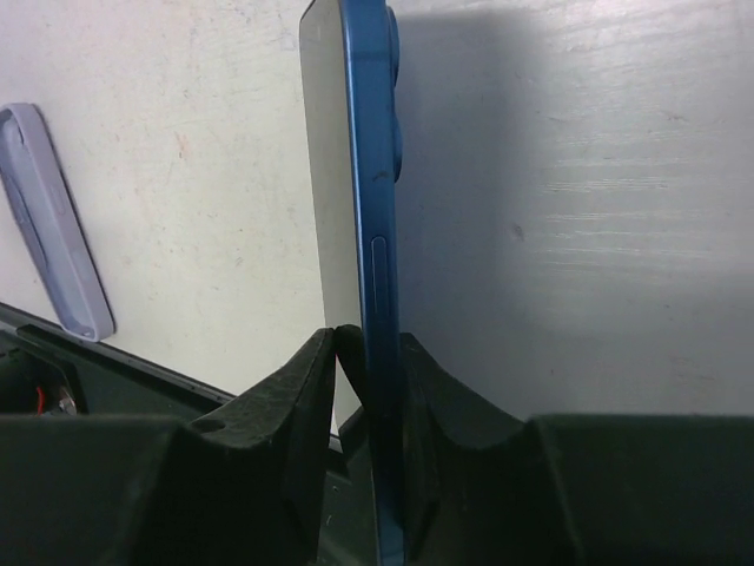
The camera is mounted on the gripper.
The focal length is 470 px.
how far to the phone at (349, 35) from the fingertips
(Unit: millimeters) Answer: 93
